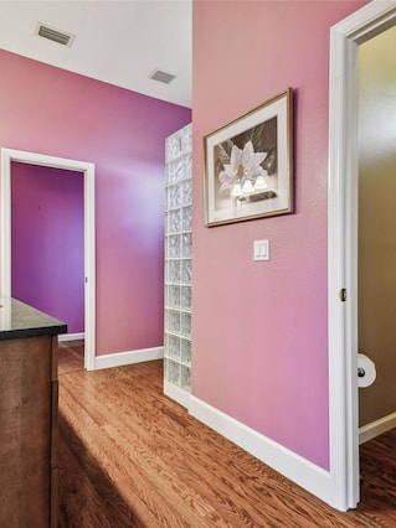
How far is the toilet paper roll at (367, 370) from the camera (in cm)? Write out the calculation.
Edges: (363, 354), (363, 388)
True size: about 17.9 cm
Size in the image = 388 - 354 = 34 px
Focal length: about 350 px
Depth = focal length * true size / size in the image = 350 * 17.9 / 34 = 184.3 cm
